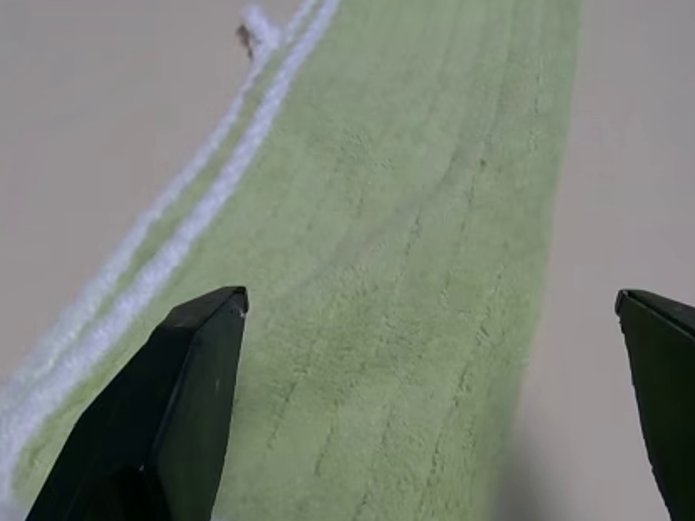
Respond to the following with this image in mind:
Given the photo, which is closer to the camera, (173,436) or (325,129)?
(173,436)

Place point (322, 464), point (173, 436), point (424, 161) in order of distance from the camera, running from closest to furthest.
point (173, 436) < point (322, 464) < point (424, 161)

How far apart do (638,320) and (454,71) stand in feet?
0.54

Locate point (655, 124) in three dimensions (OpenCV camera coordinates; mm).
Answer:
(116, -51, 238)

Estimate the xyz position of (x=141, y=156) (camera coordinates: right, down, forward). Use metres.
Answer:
(-0.073, -0.037, 0.233)

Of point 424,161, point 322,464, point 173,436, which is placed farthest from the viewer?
point 424,161

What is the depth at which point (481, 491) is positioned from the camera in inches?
5.99

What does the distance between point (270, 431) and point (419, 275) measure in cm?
6.0

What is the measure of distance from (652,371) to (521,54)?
188mm

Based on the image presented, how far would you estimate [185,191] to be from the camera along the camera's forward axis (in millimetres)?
218

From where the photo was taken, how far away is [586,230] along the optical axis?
20.5 centimetres

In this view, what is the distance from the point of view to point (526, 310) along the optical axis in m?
0.18

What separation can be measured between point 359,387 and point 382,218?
5.7 cm

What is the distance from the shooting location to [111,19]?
0.30m

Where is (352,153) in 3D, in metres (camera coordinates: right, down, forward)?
(0.002, -0.036, 0.220)

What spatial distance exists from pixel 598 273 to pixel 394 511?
0.10 metres

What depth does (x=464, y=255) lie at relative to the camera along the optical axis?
7.55 inches

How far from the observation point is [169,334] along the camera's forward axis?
0.10m

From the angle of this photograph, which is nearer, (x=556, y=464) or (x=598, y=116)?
(x=556, y=464)

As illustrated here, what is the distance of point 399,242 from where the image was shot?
193mm

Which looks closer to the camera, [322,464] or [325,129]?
[322,464]

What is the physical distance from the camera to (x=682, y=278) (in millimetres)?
192

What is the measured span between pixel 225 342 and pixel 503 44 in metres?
0.20
